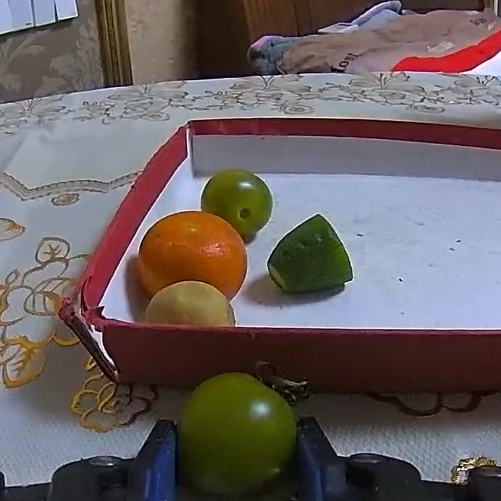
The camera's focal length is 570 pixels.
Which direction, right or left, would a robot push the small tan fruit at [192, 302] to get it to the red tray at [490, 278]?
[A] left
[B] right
[B]
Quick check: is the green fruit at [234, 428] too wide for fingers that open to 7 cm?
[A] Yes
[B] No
[B]
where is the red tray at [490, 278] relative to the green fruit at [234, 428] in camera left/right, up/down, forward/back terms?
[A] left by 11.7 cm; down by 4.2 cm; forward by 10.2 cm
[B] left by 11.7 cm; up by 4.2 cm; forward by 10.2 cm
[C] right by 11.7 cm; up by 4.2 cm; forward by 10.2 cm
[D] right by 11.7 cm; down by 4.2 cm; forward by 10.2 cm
[C]
